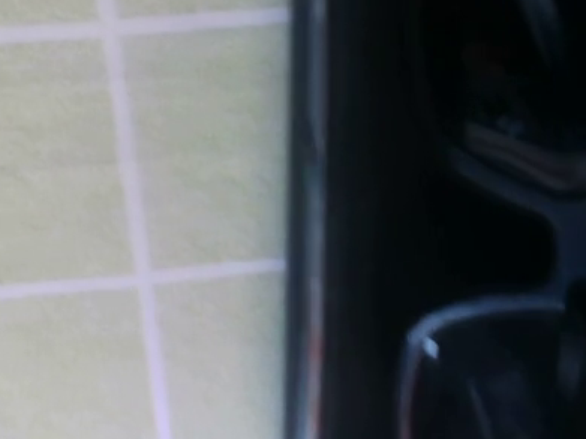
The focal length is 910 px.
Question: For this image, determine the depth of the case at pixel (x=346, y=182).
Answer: around 0.160 m

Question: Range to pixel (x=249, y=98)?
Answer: around 0.163 m

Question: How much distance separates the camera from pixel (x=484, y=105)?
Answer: around 0.149 m

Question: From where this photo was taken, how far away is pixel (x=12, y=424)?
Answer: around 0.187 m

